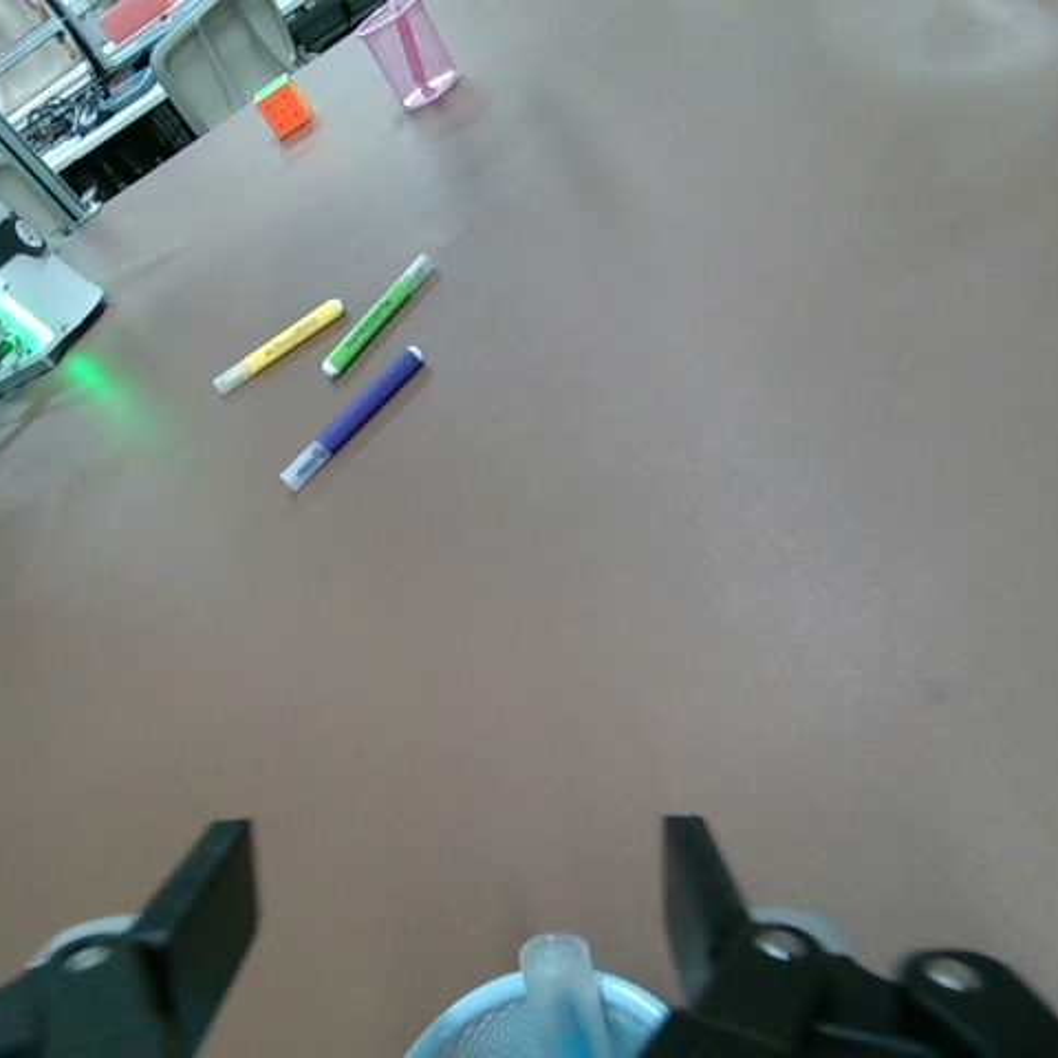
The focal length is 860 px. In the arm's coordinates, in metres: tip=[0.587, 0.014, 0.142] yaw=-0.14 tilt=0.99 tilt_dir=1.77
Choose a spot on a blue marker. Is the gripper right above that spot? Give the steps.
Blue marker: at (560, 984)
Going straight down, the gripper lands at: (561, 924)
Error right in the picture ≈ -0.001 m
Error up in the picture ≈ -0.012 m
Picture right, in the arm's axes = (cos(yaw), sin(yaw)) = (cos(-0.14), sin(-0.14)) = (0.990, -0.140)
Picture up, in the arm's axes = (-sin(yaw), cos(yaw)) = (0.140, 0.990)
Move = error right × picture right + error up × picture up = -0.001 × (0.990, -0.140) + (-0.012) × (0.140, 0.990) = (-0.003, -0.012) m
Goal = tip + move = (0.587, 0.014) + (-0.003, -0.012) = (0.584, 0.002) m
Distance to move = √((-0.003)² + (-0.012)²) = 0.012 m
Lined up (within 0.02 m)? 0.012 < 0.02, so yes
